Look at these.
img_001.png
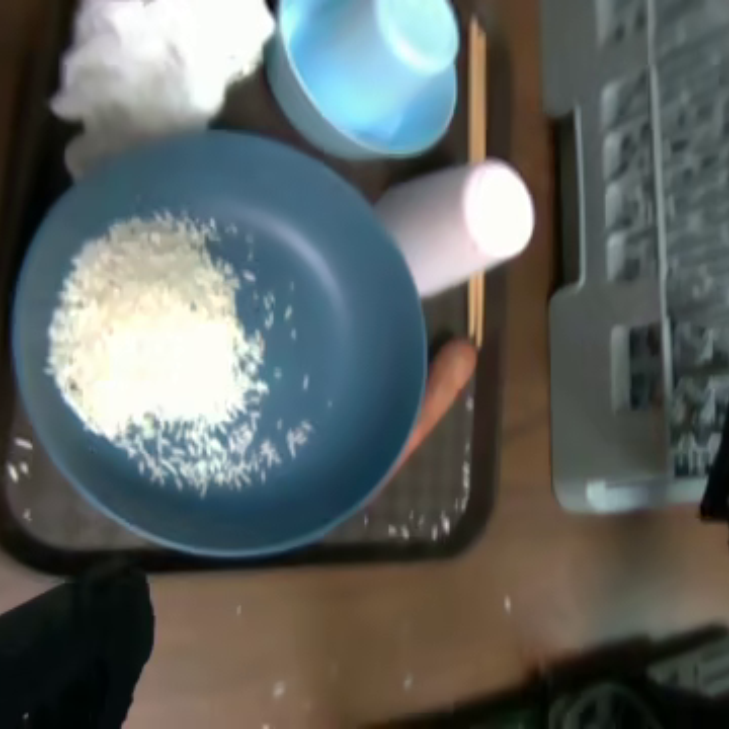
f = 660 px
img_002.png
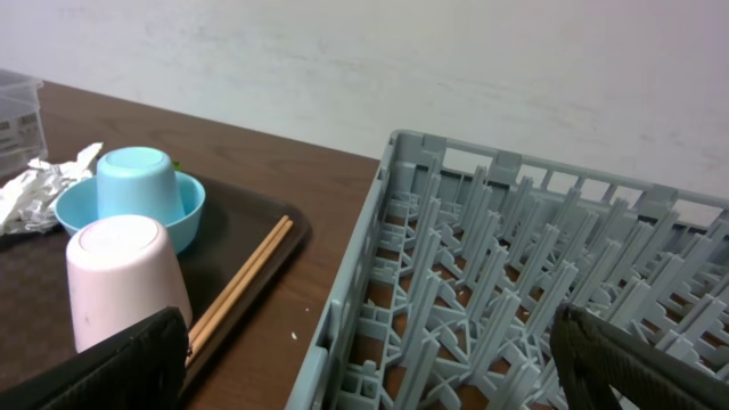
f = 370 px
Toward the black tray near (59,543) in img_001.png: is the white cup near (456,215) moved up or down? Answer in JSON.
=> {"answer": "down"}
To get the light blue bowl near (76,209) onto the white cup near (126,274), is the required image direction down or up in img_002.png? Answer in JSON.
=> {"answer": "down"}
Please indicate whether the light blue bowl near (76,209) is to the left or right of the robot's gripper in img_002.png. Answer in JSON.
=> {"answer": "left"}
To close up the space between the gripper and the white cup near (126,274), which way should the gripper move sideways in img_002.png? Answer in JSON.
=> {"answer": "left"}
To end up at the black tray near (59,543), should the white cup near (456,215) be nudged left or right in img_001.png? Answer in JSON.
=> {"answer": "left"}
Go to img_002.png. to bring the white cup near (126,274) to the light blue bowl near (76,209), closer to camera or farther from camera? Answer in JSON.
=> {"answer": "farther"}
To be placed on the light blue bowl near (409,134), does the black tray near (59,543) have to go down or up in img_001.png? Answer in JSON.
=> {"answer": "up"}
